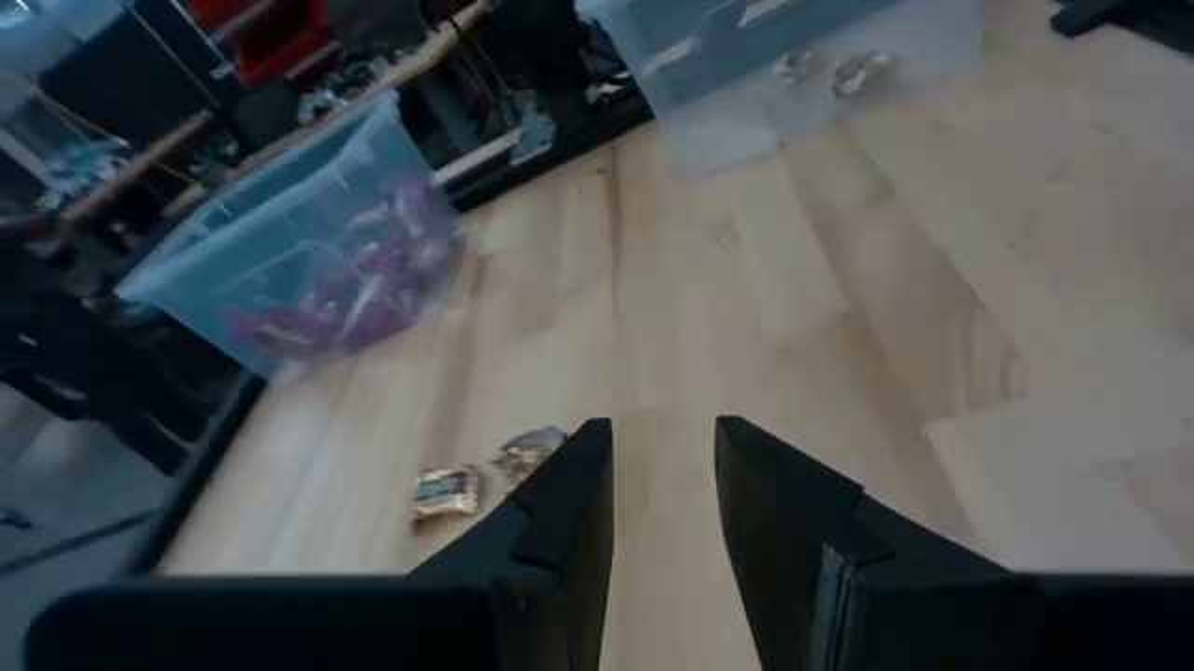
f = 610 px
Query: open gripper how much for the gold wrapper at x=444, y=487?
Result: 2.6 cm.
